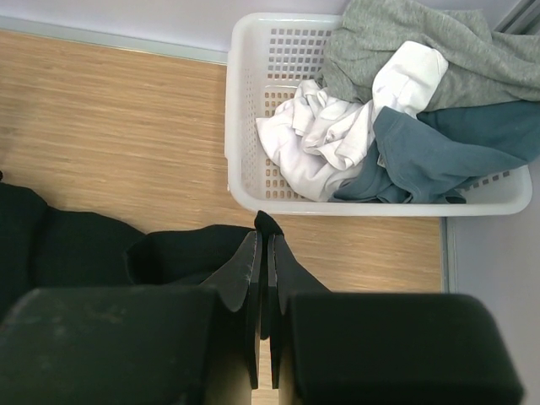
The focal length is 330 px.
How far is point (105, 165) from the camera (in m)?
0.450
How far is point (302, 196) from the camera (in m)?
0.441
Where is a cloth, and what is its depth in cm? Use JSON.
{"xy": [317, 137], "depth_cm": 42.1}
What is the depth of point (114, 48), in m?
0.507
